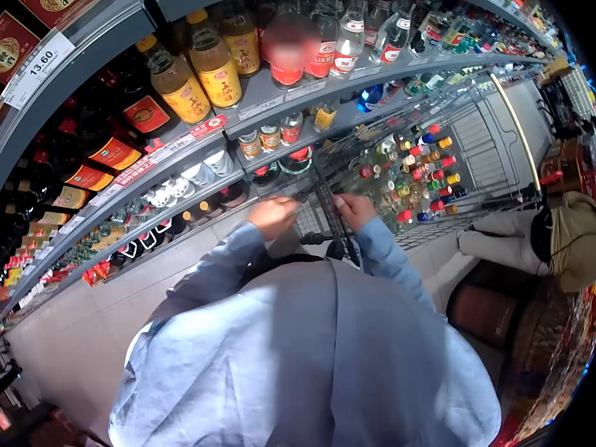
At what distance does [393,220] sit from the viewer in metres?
0.75

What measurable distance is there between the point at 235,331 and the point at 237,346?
0.049 ft

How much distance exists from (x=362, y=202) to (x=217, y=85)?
34.3 cm

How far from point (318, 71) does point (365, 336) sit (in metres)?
0.49

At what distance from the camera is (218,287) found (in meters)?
0.38

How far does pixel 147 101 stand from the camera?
302mm

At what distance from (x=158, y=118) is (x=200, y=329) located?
0.41m

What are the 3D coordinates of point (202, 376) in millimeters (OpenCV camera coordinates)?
(-72, 125, 144)

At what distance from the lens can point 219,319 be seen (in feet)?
0.61

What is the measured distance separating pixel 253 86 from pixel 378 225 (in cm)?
39.8

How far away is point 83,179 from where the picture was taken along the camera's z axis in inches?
12.25

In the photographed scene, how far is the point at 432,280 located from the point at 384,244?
1.34 meters

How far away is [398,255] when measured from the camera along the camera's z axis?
38.9 centimetres

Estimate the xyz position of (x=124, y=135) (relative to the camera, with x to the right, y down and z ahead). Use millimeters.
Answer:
(-352, -186, 346)

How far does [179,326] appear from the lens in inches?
6.87

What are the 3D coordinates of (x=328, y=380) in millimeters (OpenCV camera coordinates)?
(31, 135, 164)

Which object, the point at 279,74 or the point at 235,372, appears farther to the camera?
the point at 279,74

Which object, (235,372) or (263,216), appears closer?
(235,372)

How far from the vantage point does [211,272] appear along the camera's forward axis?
1.230ft

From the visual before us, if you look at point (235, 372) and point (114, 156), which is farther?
point (114, 156)

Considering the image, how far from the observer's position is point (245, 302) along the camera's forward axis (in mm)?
201
